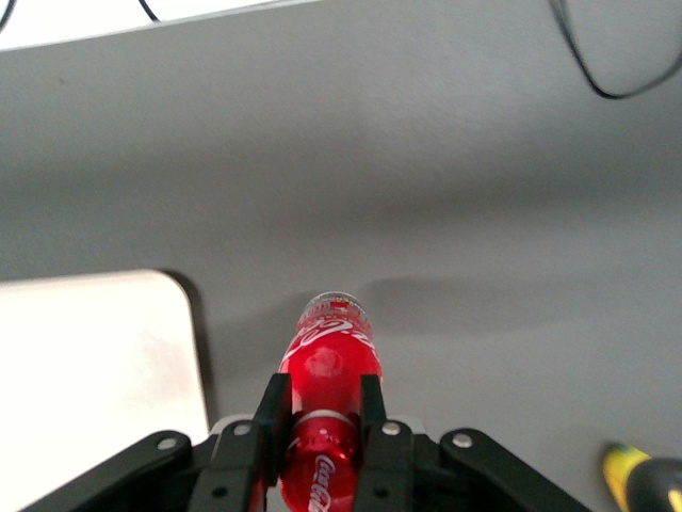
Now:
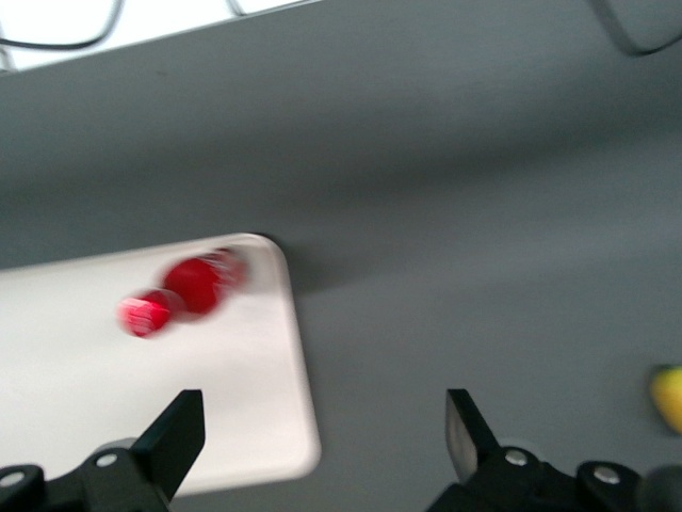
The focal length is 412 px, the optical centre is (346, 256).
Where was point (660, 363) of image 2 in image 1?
[614, 440]
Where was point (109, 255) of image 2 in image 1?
out of view
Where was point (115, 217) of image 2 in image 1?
[4, 242]
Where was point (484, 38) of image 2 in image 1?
[434, 66]
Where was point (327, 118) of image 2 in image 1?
[250, 147]
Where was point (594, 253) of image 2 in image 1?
[547, 315]
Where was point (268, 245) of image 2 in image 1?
[177, 286]
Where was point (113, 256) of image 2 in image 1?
out of view
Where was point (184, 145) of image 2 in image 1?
[86, 167]
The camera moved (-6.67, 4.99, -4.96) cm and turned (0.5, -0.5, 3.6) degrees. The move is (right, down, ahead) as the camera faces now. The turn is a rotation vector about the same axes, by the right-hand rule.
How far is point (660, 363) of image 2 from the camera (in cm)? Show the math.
Same point in image 1: (614, 440)
Lens distortion: small
Corrected for the turn = (614, 440) rotated by (-0.5, 0.5, -3.6) degrees = (631, 428)
Parallax in y = 428 - 363 = 65 px
Pixels from centre = 428 - 256 = 172 px
Depth = (focal length * move down - pixels from centre * move ahead) / parallax = (412 * 4.99 - 172 * (-4.96)) / 65 = (2055.88 - (-853.12)) / 65 = 2909 / 65 = 44.8 cm
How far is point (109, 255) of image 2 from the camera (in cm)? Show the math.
Same point in image 1: out of view, so can't triangulate
Depth by eye ≈ 41.6 cm
